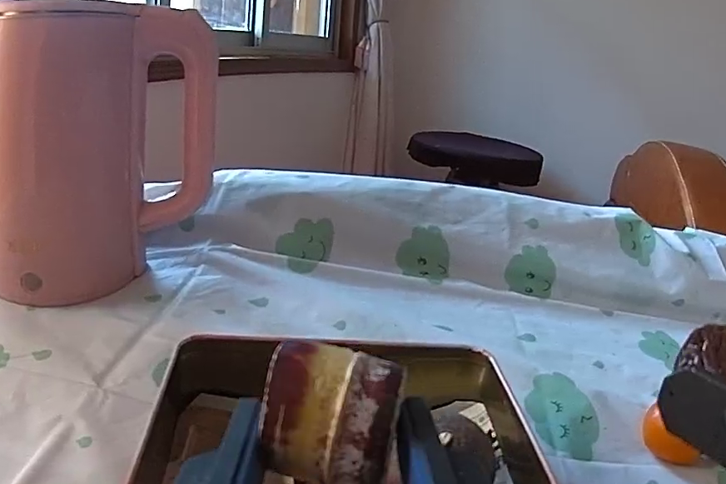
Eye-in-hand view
(1) Camera distance of the metal tray?
a. 129 mm b. 190 mm
Solution: b.
(2) is the purple-and-yellow cut chunk thinner than 70 mm across
a. Yes b. No
Solution: a.
